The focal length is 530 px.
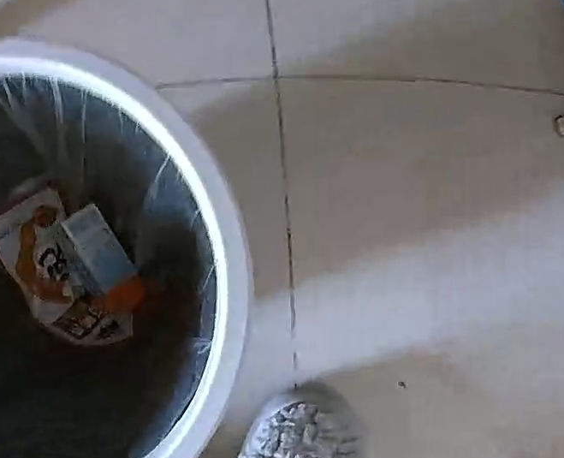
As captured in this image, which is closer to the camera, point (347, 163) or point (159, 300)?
point (159, 300)

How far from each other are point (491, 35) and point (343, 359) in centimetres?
38.0

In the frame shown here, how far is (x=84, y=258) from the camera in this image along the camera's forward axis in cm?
36.7

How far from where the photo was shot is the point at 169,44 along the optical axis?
47.7cm

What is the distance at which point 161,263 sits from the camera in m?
0.365

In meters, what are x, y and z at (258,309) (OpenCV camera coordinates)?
(-0.022, 0.074, 0.483)

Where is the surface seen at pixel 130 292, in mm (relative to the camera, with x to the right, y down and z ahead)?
(-111, 46, 375)

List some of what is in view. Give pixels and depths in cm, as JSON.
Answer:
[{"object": "bin", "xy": [236, 270], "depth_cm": 21.9}, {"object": "wrapper", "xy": [39, 261], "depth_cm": 40.1}]

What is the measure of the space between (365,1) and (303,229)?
0.244 metres

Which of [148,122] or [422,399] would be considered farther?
[422,399]

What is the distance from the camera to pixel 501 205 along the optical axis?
51.5 centimetres

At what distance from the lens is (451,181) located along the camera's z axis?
0.508 m

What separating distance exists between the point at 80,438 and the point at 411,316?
333mm

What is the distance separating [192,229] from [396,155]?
11.36 inches

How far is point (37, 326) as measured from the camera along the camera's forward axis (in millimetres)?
391

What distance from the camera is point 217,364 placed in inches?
8.44

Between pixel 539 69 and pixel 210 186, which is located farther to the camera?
pixel 539 69

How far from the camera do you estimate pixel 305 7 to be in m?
0.493
